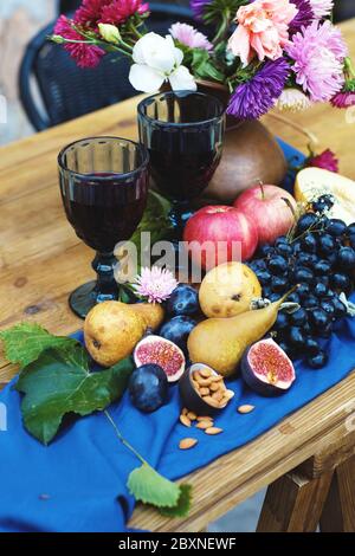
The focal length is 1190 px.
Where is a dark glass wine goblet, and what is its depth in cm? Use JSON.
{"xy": [103, 206], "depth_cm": 105.1}
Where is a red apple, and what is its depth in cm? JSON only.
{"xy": [220, 236], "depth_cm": 113.5}
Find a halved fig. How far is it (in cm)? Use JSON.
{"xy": [268, 368], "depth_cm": 102.4}
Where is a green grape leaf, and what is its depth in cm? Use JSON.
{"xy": [66, 388], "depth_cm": 100.7}
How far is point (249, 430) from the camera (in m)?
0.99
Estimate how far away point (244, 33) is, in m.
1.12
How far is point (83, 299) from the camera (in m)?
1.15
